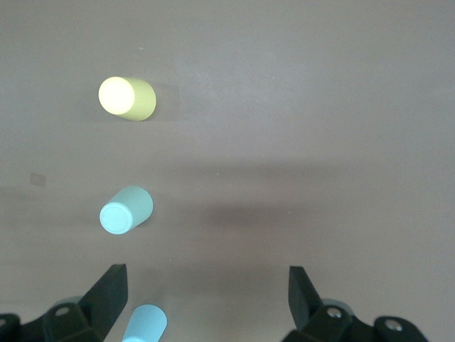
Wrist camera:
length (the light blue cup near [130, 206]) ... 0.10m
